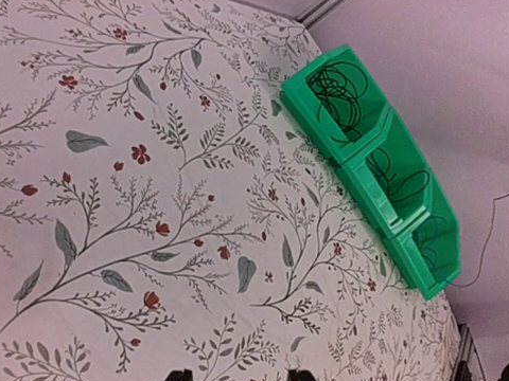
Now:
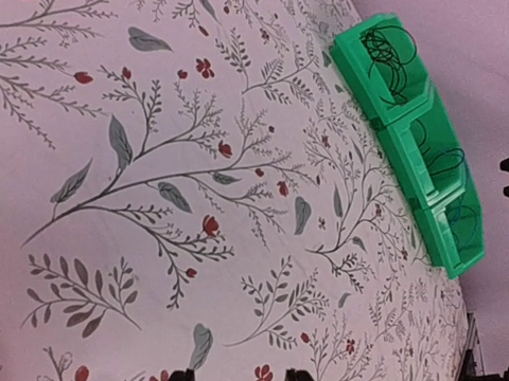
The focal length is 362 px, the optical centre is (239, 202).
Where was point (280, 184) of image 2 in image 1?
[221, 249]
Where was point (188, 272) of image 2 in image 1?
[133, 342]
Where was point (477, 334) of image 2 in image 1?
[473, 343]
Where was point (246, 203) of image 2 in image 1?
[185, 274]
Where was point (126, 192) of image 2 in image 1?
[74, 283]
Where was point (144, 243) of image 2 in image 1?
[93, 323]
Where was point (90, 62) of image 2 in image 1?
[34, 174]
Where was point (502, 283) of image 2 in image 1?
[491, 291]
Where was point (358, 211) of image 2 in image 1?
[313, 255]
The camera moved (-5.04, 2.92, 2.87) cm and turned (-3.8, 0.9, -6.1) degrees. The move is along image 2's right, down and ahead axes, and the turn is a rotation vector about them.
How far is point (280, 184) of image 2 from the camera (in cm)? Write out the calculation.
In image 1: (221, 249)
Lens distortion: small
Corrected for the turn = (221, 249) rotated by (3.8, -0.9, 6.1) degrees = (212, 222)
Parallax in x = 212 - 280 = -68 px
Pixels from centre = 212 - 239 = -27 px
Depth = (focal length * move right - pixels from centre * move ahead) / parallax = (362 * (-5.04) - (-27) * 2.87) / (-68) = (-1824.48 - (-77.49)) / (-68) = -1746.99 / (-68) = 25.7 cm
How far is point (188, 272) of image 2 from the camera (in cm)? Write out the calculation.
In image 1: (133, 342)
Lens distortion: too large to triangulate
Depth by eye ~ 17.9 cm
